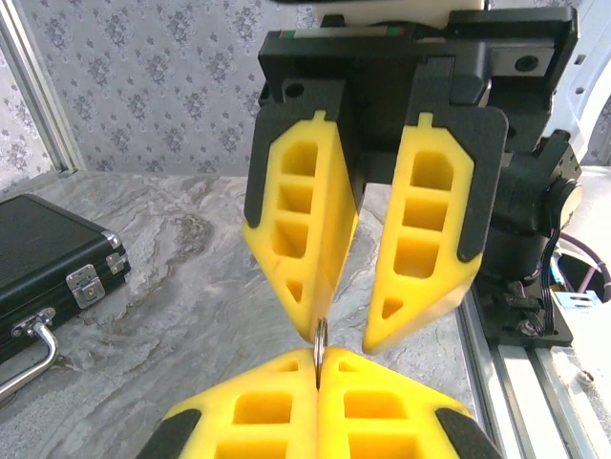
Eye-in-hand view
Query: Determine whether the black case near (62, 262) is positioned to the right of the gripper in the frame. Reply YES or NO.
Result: NO
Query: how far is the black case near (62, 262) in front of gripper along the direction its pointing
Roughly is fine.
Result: Approx. 23 cm.
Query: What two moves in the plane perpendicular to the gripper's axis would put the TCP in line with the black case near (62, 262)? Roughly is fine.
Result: Left 23 cm; down 10 cm.
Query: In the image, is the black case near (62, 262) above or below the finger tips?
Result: Above.
